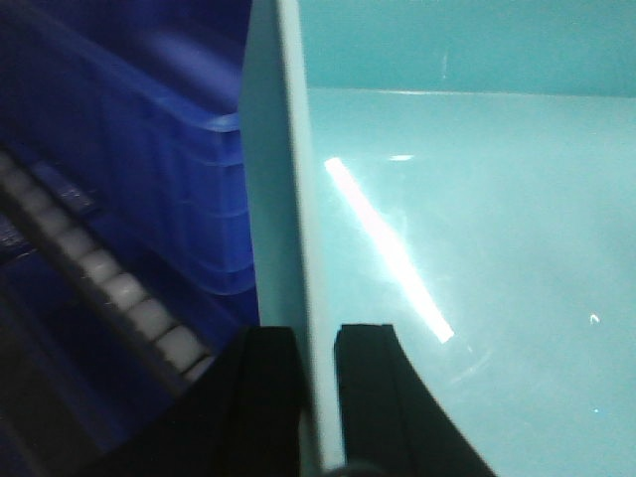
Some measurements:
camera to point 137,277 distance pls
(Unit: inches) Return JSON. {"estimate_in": 17.6}
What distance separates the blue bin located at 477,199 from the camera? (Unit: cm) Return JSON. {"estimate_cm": 22.9}
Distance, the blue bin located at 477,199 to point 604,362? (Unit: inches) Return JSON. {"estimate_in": 3.5}
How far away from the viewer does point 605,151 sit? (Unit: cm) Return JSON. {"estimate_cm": 25.7}
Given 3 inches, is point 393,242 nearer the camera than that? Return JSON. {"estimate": false}
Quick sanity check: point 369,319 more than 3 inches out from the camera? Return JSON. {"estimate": true}
